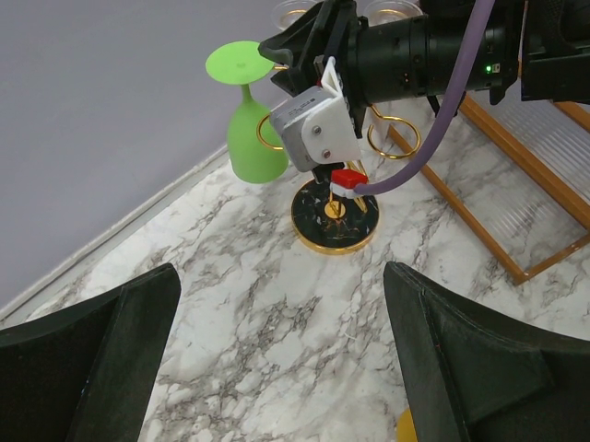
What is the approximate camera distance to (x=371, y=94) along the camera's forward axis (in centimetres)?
27.4

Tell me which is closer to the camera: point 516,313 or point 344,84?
point 344,84

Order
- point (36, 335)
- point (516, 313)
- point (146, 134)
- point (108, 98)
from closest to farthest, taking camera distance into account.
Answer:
point (36, 335)
point (108, 98)
point (516, 313)
point (146, 134)

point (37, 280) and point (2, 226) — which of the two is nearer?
point (2, 226)

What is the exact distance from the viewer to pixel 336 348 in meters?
0.538

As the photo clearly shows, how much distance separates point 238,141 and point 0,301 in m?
0.485

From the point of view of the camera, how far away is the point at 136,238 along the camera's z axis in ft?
2.112

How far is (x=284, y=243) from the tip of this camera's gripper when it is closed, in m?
0.478

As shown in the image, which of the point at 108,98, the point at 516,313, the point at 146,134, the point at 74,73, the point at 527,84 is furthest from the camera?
the point at 146,134

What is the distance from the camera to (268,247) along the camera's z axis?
62.5cm

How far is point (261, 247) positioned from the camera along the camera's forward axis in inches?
24.62

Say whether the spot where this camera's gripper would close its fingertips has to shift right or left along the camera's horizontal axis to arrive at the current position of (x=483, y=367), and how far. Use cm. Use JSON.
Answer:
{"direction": "right", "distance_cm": 4.4}

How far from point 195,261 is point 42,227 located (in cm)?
24.0

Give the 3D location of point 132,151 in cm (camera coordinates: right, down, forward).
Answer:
(-27.6, -12.4, 59.8)

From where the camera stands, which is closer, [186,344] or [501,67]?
[501,67]

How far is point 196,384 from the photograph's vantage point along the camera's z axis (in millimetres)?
521

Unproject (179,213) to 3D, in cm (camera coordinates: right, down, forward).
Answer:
(-22.0, -2.4, 66.6)

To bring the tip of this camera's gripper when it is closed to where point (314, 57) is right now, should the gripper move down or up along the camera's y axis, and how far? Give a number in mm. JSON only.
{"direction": "up", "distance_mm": 140}

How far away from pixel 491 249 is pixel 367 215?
0.210m

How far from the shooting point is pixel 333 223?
0.619m

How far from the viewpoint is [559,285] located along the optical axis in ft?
1.868

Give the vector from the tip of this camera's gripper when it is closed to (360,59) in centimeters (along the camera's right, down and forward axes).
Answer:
(5.3, -13.9, 11.2)

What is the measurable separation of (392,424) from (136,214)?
55.2cm

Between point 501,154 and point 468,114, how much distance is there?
107 mm

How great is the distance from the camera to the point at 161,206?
2.220ft

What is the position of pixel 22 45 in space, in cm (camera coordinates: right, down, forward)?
(-31.2, -20.4, 40.5)
